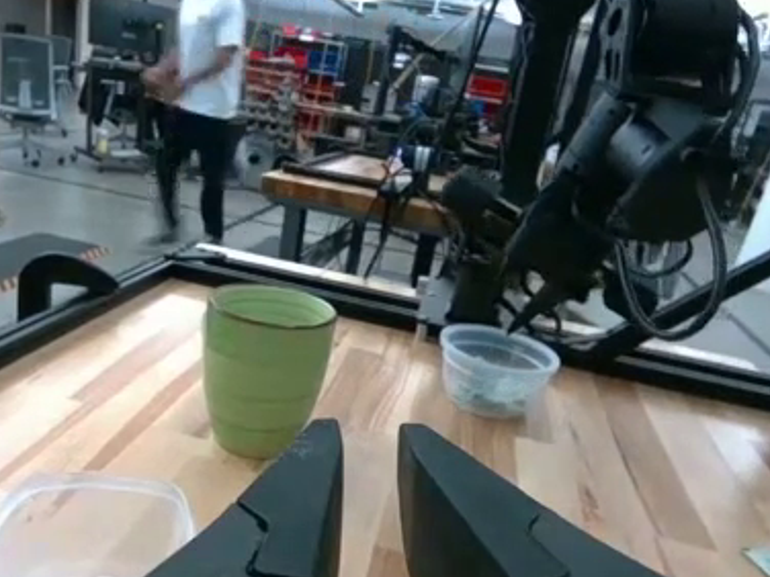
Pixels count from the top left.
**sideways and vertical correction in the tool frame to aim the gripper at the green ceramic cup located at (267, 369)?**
Left: 4.5 centimeters, down: 11.6 centimeters.

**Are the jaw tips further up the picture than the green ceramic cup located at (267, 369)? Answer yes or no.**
No.

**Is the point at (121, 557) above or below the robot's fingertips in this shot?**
Below.

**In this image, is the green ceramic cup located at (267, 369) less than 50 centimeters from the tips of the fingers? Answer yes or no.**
Yes.

